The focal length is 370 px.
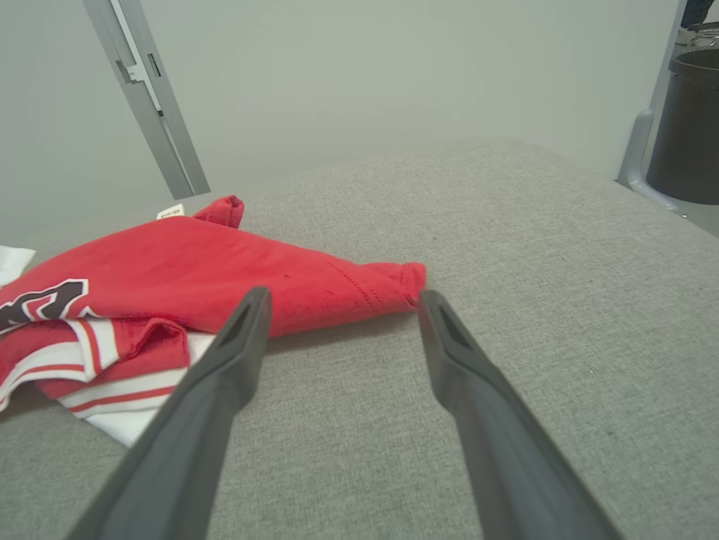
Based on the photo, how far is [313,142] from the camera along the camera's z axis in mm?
716

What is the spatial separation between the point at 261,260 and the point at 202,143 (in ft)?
1.833

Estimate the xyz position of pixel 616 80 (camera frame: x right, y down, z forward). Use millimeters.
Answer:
(536, -395, 793)

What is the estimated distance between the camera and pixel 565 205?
319 mm

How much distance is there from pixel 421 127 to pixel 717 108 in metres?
0.605

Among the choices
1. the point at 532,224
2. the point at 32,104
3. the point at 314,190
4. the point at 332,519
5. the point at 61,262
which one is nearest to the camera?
the point at 332,519

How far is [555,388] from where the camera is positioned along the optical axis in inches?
7.47

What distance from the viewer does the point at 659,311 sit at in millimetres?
221

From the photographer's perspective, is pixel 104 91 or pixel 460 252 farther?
pixel 104 91

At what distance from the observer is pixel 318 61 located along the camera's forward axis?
2.095 feet

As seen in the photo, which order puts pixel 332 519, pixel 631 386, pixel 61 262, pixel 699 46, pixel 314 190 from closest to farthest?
pixel 332 519 → pixel 631 386 → pixel 61 262 → pixel 314 190 → pixel 699 46

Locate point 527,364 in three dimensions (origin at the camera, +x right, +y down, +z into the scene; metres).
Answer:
(0.088, 0.049, 0.201)

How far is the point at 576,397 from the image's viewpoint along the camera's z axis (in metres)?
0.185

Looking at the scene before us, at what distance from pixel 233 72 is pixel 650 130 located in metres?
0.922

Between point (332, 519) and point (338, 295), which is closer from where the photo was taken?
point (332, 519)

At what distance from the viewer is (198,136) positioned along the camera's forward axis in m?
0.660

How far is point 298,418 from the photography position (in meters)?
0.186

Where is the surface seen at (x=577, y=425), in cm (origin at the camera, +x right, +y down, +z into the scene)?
(9.9, 7.1, 17.5)

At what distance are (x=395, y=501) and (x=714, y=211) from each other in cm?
107.3

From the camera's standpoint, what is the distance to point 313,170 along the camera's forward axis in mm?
445

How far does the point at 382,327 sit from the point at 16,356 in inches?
8.58

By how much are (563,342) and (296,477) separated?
0.513 feet
